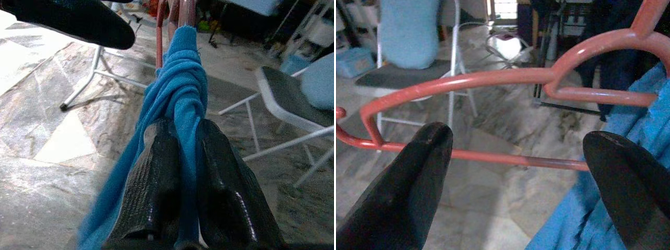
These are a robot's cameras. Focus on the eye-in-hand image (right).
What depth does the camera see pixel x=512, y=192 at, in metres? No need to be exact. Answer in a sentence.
The range from the camera to pixel x=512, y=192 is 0.90 m.

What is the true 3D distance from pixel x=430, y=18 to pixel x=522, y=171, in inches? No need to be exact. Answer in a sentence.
The actual distance between pixel x=430, y=18 and pixel x=522, y=171 is close to 31 in.

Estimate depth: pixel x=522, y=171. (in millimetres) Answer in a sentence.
Pixel x=522, y=171 lies at roughly 978 mm from the camera.

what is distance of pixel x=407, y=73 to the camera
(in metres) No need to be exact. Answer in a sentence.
Looking through the camera, pixel x=407, y=73 is about 0.95 m away.

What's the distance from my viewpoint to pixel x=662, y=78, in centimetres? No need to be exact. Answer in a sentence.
Pixel x=662, y=78 is at a depth of 13 cm.

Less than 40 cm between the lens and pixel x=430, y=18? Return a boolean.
false

